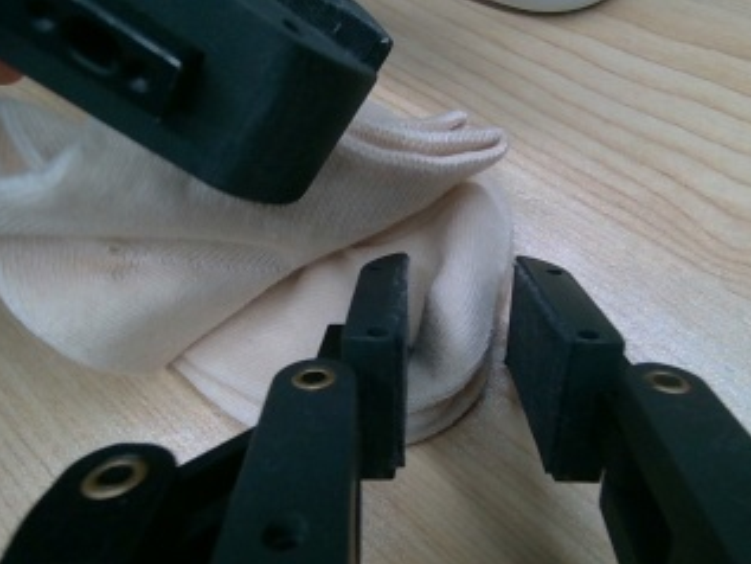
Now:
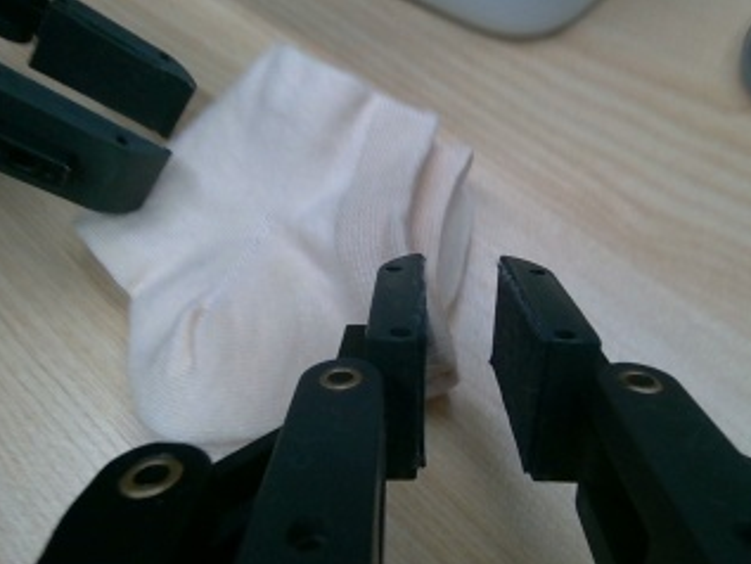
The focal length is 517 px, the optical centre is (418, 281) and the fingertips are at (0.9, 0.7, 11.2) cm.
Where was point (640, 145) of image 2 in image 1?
[719, 132]
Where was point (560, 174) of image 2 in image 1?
[620, 174]
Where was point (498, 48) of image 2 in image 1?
[532, 26]
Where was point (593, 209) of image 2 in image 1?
[666, 217]
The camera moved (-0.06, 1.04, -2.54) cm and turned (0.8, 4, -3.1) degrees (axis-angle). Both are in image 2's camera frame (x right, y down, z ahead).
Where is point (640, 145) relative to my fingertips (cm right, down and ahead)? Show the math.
Match in image 1: (719, 132)
Lens distortion: small
With the camera's turn undone = (719, 132) rotated by (-0.8, -4, 3.1) degrees = (679, 160)
Disparity in x = 679 - 640 = 39 px
Pixels from centre = 679 - 418 = 261 px
Depth = (focal length * move right - pixels from centre * move ahead) / disparity = (517 * (-0.06) - 261 * (-2.54)) / 39 = (-31.02 - (-662.94)) / 39 = 631.92 / 39 = 16.2 cm
Right of the camera = (x - centre x) * depth / focal length = (640 - 418) * 16.2 / 517 = 7.0 cm
Down from the camera = (y - centre y) * depth / focal length = (145 - 281) * 16.2 / 517 = -4.3 cm
From the fingertips = (right, down, depth) - fingertips = (7.0, -4.3, 16.2) - (0.9, 0.7, 11.2) = (6.1, -5.0, 5.0) cm
Between the fingers? no
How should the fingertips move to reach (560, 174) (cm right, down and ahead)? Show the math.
Match in image 1: (620, 174)
Lens distortion: small
With the camera's turn undone = (620, 174) rotated by (-0.8, -4, 3.1) degrees = (584, 194)
Disparity in x = 584 - 560 = 24 px
Pixels from centre = 584 - 418 = 166 px
Depth = (focal length * move right - pixels from centre * move ahead) / disparity = (517 * (-0.06) - 166 * (-2.54)) / 24 = (-31.02 - (-421.64)) / 24 = 390.62 / 24 = 16.3 cm
Right of the camera = (x - centre x) * depth / focal length = (560 - 418) * 16.3 / 517 = 4.5 cm
Down from the camera = (y - centre y) * depth / focal length = (174 - 281) * 16.3 / 517 = -3.4 cm
From the fingertips = (right, down, depth) - fingertips = (4.5, -3.4, 16.3) - (0.9, 0.7, 11.2) = (3.6, -4.1, 5.1) cm
Between the fingers? no
